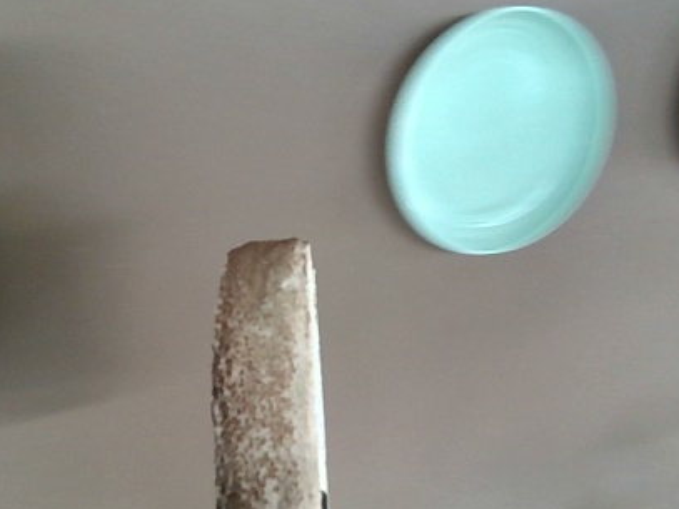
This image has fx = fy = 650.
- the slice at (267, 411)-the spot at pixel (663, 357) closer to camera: slice at (267, 411)
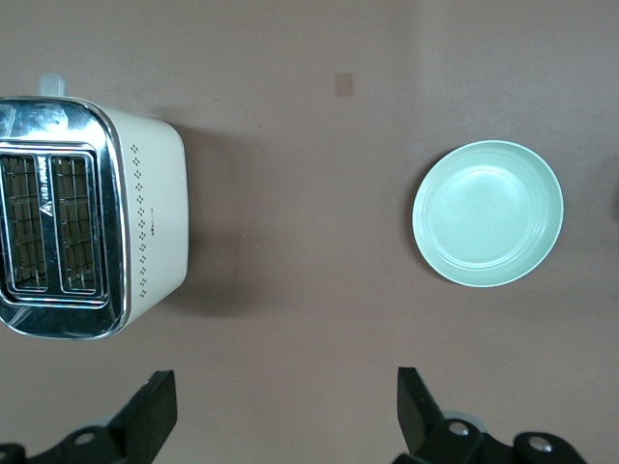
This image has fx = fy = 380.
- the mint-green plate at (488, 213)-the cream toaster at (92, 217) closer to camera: cream toaster
